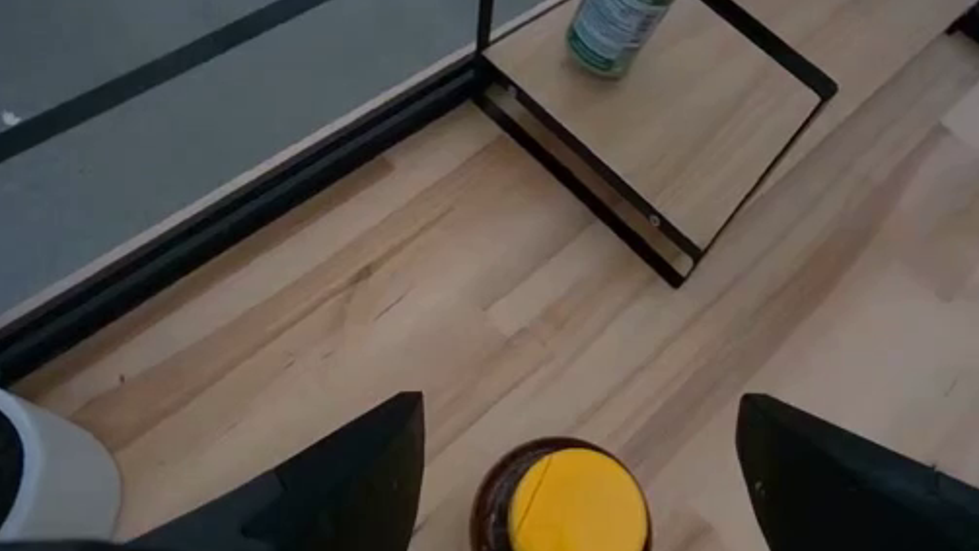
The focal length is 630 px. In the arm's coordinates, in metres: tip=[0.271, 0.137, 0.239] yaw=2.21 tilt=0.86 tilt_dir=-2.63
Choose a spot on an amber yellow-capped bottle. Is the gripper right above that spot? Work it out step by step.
Amber yellow-capped bottle: pixel (561, 532)
Going straight down, the gripper lands at: (515, 539)
Offset right in the image ≈ 0.015 m
Offset up in the image ≈ 0.002 m
Image right, in the arm's axes = (cos(yaw), sin(yaw)) = (cos(2.21), sin(2.21)) = (-0.597, 0.803)
Image up, in the arm's axes = (-sin(yaw), cos(yaw)) = (-0.803, -0.597)
Move = offset right × image right + offset up × image up = 0.015 × (-0.597, 0.803) + 0.002 × (-0.803, -0.597) = (-0.011, 0.011) m
New position = tip + move = (0.271, 0.137) + (-0.011, 0.011) = (0.260, 0.148) m
Distance to move = √((-0.011)² + 0.011²) = 0.016 m
Lined up (within 0.02 m)? 0.016 < 0.02, so yes
